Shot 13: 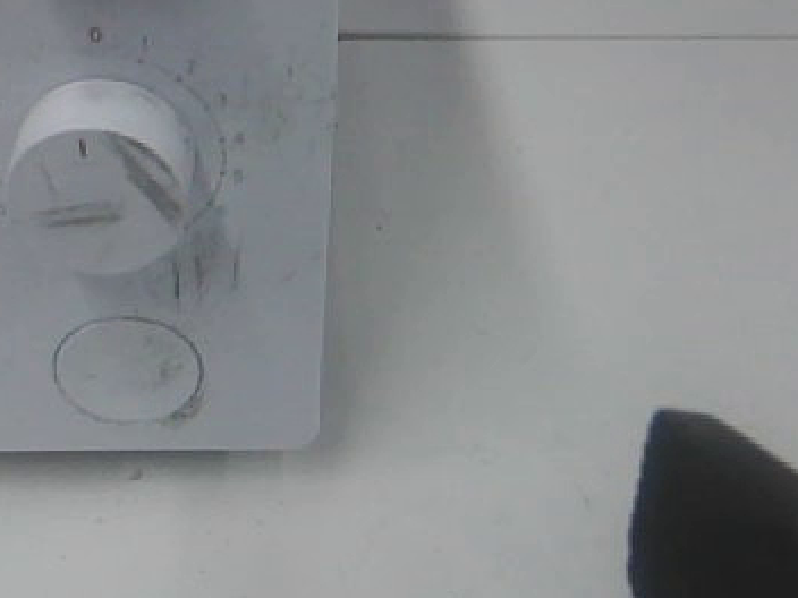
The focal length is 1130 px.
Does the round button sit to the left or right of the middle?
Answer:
left
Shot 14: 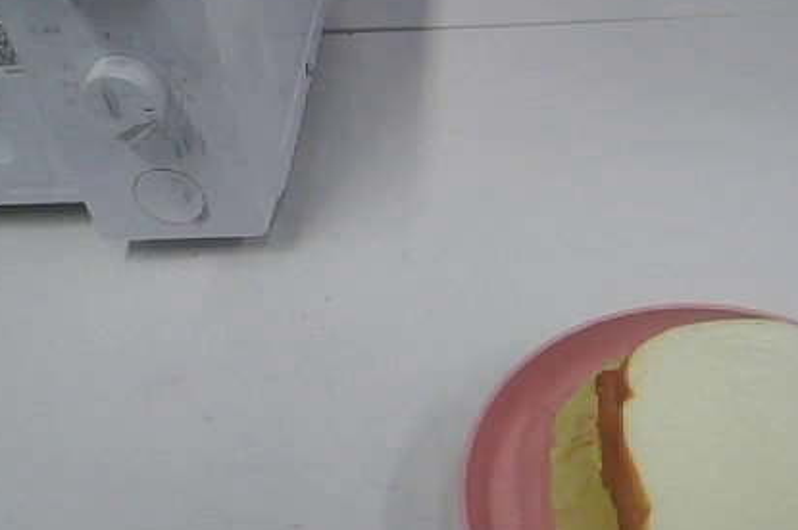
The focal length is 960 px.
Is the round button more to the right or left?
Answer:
left
